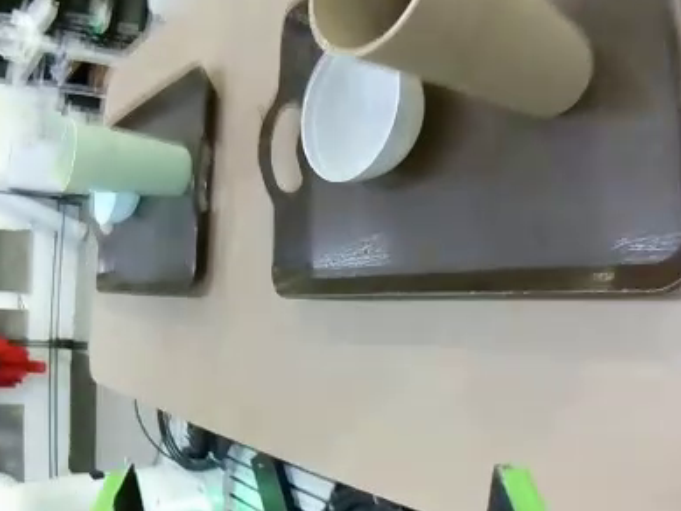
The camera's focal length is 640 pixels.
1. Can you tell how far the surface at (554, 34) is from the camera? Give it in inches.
12.7
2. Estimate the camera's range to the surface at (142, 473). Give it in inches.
38.2
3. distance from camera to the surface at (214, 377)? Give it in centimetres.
70.4
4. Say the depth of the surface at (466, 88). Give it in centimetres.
32.7
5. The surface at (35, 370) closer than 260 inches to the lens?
yes
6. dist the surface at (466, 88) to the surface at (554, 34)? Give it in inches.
2.4
